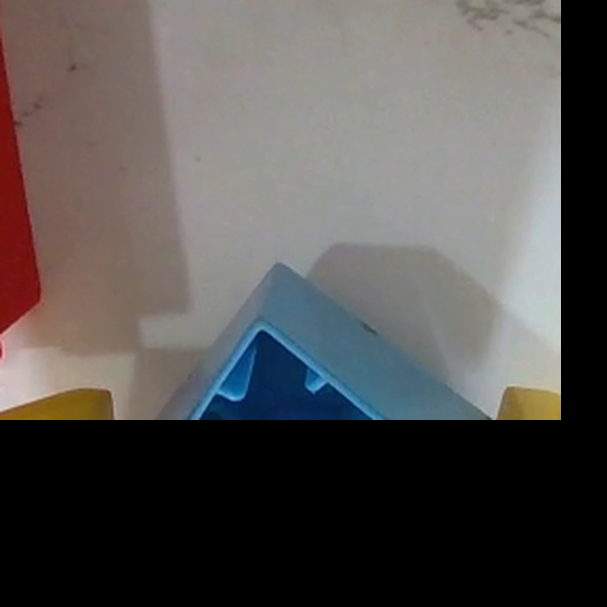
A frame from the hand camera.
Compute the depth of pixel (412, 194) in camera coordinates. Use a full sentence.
Pixel (412, 194) sits 9.7 cm from the camera.
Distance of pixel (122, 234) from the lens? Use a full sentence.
From the lens, pixel (122, 234) is about 10.1 cm away.
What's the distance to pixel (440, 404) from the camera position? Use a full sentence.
The distance from the camera to pixel (440, 404) comes out to 8.9 cm.
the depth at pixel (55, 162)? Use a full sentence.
From where the picture was taken, pixel (55, 162) is about 10.0 cm away.
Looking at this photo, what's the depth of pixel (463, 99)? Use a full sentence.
The depth of pixel (463, 99) is 9.4 cm.
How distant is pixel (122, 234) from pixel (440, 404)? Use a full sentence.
As the crow flies, pixel (440, 404) to pixel (122, 234) is 4.2 cm.
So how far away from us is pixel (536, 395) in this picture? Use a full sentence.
Looking through the camera, pixel (536, 395) is about 8.8 cm away.
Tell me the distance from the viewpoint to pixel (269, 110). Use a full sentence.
The camera sees pixel (269, 110) at a depth of 9.6 cm.
